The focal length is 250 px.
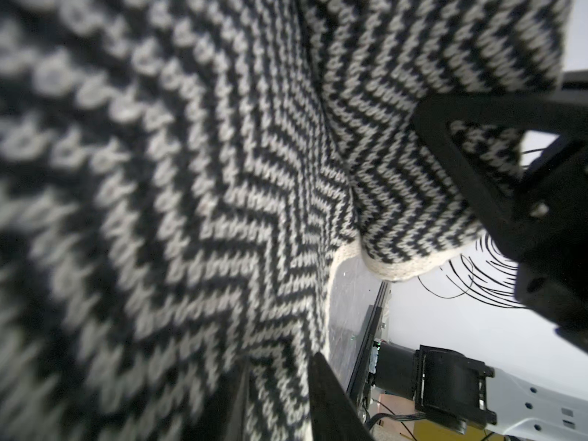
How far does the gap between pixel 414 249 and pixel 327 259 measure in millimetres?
49

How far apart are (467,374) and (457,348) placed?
1.216ft

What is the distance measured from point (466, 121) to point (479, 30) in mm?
28

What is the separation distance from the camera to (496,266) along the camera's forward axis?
563 millimetres

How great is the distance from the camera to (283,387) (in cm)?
10.0

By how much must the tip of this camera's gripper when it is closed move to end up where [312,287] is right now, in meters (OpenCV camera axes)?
(0.015, -0.021, 0.022)

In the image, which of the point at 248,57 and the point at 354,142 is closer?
the point at 248,57

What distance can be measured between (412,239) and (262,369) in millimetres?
103

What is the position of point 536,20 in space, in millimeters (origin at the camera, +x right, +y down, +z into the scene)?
(75, -58, 83)

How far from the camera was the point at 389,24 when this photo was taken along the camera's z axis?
8.5 centimetres

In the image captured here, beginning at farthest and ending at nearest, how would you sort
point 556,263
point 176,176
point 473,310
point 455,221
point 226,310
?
point 473,310
point 455,221
point 556,263
point 226,310
point 176,176

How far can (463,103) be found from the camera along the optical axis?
0.10 m

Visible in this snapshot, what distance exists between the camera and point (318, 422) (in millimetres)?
76

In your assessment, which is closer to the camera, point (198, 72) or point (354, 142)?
point (198, 72)

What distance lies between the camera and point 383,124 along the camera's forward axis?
0.363ft

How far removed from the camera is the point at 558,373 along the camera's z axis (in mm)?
578

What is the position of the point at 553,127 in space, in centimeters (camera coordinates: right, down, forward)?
(8.7, -2.9, 9.0)

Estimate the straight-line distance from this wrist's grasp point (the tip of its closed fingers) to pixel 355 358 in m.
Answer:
0.30

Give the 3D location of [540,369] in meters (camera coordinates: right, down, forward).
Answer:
(0.550, 0.313, 0.590)

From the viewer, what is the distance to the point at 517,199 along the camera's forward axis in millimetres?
111

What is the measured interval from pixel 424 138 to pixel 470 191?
0.03m

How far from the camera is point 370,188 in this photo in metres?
0.14

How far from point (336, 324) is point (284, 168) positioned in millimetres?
196

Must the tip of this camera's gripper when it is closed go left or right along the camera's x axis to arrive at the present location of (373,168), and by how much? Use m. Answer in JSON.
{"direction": "right", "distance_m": 0.047}

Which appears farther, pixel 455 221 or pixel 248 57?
pixel 455 221

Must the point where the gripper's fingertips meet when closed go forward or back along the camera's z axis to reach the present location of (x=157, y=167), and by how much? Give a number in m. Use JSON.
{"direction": "back", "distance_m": 0.043}

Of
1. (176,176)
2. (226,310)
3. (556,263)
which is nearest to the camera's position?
(176,176)
